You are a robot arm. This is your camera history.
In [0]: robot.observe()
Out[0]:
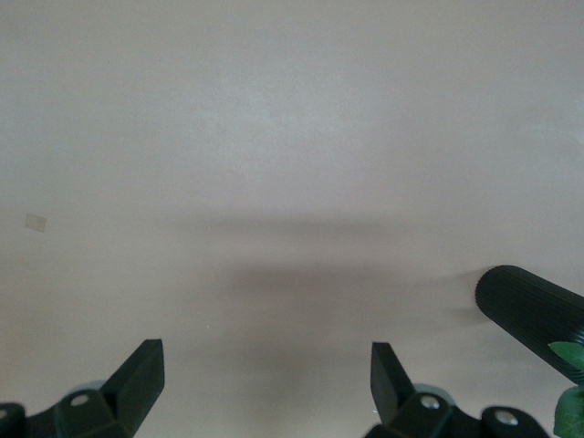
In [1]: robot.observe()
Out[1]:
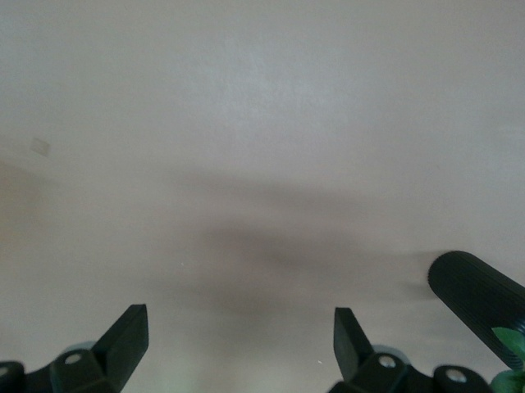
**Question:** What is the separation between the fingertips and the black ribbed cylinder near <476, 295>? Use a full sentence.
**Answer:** Right now, the black ribbed cylinder near <476, 295> is 43.4 cm from the gripper tips.

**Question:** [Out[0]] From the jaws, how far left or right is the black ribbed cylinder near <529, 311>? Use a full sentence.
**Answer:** To line the gripper up with the black ribbed cylinder near <529, 311>, it needs to move 32.4 cm to the right.

